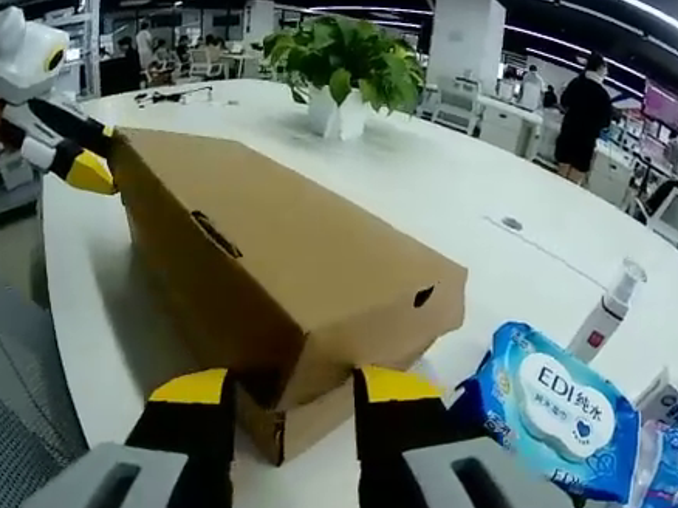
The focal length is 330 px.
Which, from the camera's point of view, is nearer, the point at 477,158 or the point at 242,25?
the point at 477,158

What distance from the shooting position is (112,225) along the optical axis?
0.335 meters

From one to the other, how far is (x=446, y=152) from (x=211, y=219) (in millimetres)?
785

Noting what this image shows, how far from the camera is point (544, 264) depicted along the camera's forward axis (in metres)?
0.407

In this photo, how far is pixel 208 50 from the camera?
179.71 inches

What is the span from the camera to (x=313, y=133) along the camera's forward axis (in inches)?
29.75

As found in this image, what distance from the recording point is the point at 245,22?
4963 millimetres

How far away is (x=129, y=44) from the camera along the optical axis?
3907mm

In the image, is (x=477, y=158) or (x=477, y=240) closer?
(x=477, y=240)

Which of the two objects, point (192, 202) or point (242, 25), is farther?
point (242, 25)

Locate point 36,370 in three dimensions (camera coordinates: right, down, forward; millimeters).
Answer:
(-230, 101, 160)

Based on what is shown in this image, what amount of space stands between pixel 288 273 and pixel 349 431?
144 mm

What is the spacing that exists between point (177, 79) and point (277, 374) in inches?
249.64

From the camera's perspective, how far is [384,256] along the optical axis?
0.153 metres

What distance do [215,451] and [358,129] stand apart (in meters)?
0.775

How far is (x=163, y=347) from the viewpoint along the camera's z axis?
0.726 feet

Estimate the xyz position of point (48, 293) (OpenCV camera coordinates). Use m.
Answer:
(-0.282, 0.047, 0.226)
